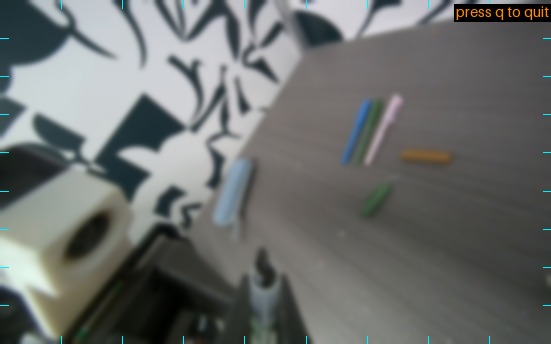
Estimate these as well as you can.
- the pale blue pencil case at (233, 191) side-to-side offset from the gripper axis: 72 millimetres to the left
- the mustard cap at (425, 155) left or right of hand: right
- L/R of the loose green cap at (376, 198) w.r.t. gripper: right
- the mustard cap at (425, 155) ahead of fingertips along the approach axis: 202 millimetres
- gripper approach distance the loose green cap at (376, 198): 189 millimetres
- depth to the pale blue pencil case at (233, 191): 494 millimetres
